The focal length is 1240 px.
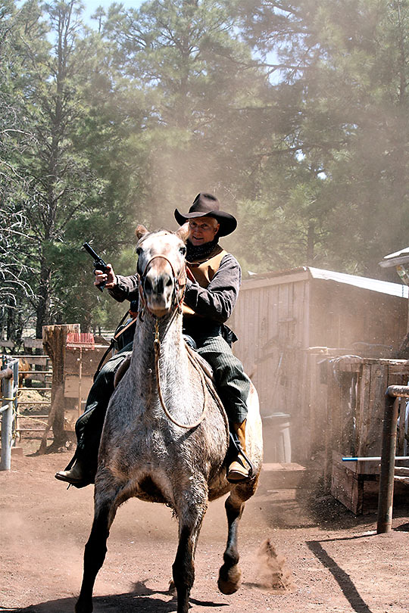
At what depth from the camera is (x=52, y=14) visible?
47687mm

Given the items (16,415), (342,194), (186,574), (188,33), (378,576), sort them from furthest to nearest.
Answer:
(188,33)
(342,194)
(16,415)
(378,576)
(186,574)

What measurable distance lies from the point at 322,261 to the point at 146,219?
8.19 meters

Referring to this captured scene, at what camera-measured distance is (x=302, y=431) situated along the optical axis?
22562mm

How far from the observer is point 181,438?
7.37 metres

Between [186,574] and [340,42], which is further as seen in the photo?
[340,42]

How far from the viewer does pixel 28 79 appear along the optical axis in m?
47.3

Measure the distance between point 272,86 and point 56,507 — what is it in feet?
88.0

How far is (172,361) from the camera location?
738cm

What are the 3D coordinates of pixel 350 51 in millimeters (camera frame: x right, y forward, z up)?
(4217, 35812, 7372)

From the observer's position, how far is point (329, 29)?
36000 mm

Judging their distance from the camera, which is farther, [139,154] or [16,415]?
[139,154]

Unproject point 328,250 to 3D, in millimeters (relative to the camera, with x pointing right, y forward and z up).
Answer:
(4045, 40437, 1843)

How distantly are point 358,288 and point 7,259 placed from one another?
19.7 metres

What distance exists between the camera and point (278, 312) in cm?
2653

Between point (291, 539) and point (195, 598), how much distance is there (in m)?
3.57

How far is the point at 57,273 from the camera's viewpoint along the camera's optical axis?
43.7 meters

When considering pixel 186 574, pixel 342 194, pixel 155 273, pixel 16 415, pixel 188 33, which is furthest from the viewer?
pixel 188 33

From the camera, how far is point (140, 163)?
1483 inches

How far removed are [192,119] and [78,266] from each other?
6.50 meters

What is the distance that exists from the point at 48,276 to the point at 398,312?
2086 cm

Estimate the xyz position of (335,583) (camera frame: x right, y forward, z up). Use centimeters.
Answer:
(105, 998, -224)

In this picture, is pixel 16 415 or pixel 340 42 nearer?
pixel 16 415
